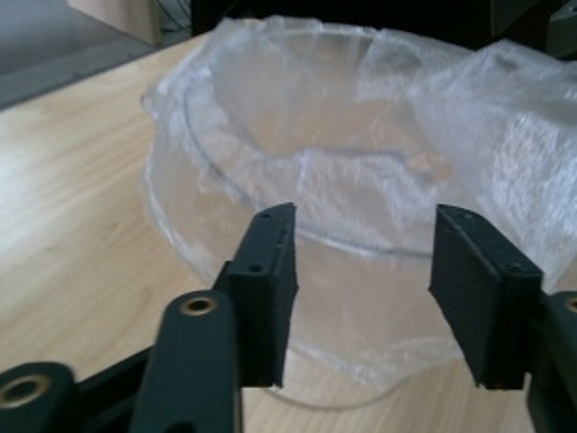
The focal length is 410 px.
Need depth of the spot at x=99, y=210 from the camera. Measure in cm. 33.0
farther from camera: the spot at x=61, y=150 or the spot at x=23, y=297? spot at x=61, y=150
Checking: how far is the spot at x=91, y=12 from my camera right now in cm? 203.3
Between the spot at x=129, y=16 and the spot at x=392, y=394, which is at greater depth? spot at x=129, y=16
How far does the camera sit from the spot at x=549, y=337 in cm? 6.3
